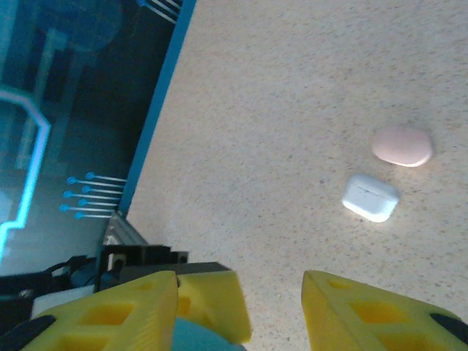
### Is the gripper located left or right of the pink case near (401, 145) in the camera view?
left

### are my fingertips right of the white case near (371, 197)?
no

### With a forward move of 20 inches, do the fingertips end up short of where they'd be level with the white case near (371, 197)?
no

